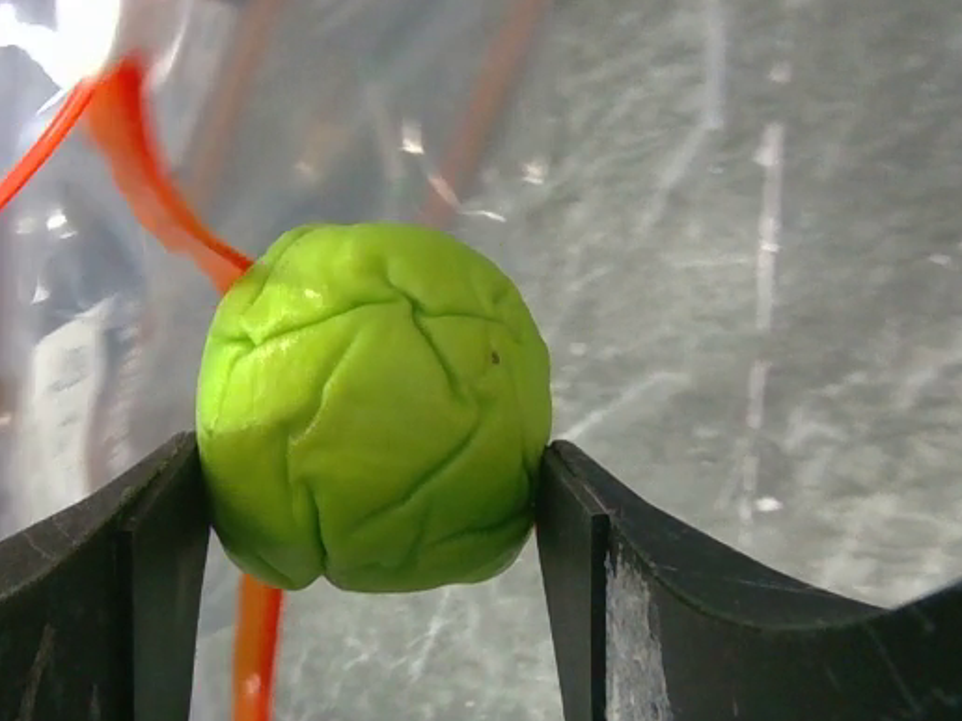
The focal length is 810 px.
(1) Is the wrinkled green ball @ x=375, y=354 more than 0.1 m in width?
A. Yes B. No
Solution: B. No
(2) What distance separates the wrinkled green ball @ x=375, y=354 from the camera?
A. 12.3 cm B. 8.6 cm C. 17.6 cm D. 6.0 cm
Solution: A. 12.3 cm
